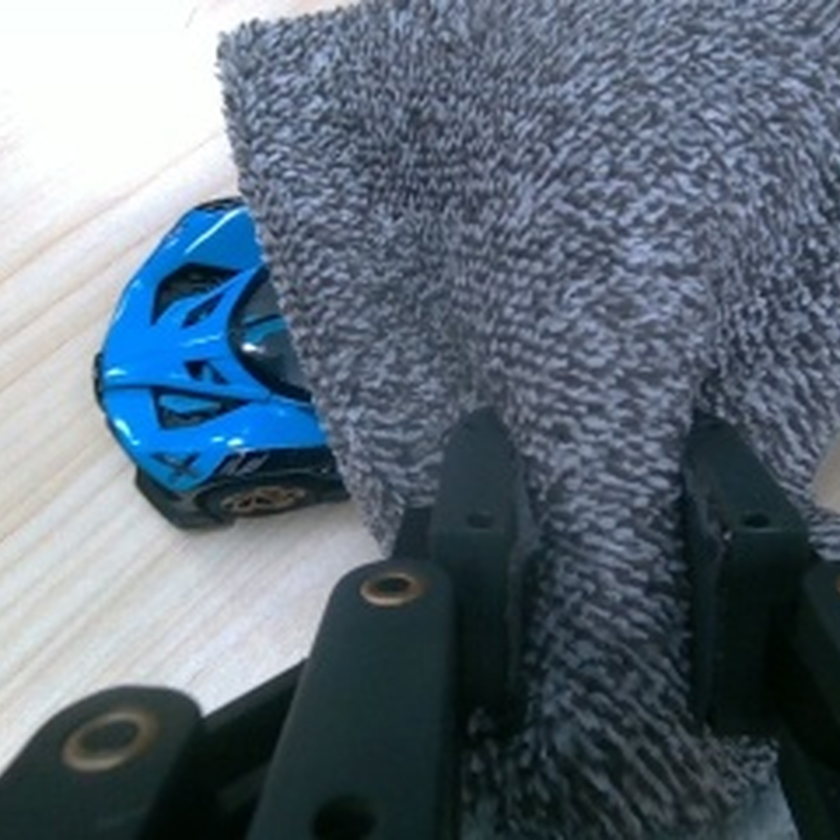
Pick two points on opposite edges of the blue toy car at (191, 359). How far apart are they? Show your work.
Actual size: about 6.1 cm
Opposite edges: (154, 251), (246, 516)
Apparent size = sqrt((246 - 154)^2 + (516 - 251)^2) = 281 px
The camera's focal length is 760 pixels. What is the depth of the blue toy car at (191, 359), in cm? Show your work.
Depth = focal length * actual size / apparent size = 760 * 6.1 / 281 = 16.5 cm
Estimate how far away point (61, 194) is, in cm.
19.3
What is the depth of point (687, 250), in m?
0.08
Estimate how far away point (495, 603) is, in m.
0.07
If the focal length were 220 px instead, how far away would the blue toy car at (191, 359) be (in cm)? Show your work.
Depth = focal length * actual size / apparent size = 220 * 6.1 / 281 = 4.8 cm
